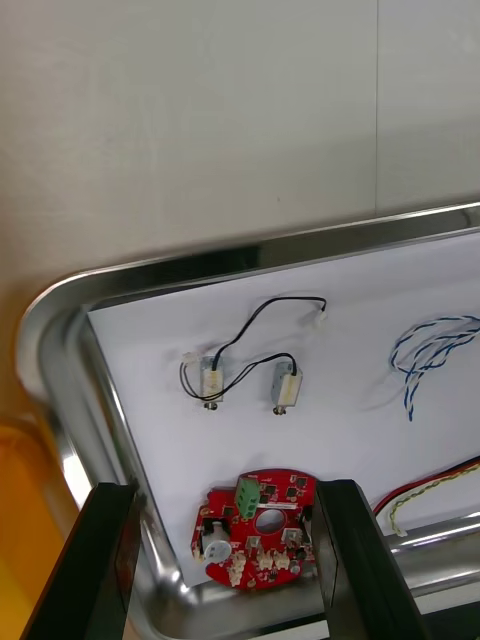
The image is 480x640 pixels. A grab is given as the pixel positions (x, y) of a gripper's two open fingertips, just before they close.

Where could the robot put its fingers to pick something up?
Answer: [[254, 382], [314, 389]]

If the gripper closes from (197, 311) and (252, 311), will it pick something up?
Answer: No

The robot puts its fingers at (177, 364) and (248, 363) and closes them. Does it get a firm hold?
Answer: Yes

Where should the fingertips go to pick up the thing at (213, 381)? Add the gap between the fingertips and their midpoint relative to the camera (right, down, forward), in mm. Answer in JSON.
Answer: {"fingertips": [[179, 380], [247, 376]], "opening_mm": 34, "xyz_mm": [-9, 34, 199]}

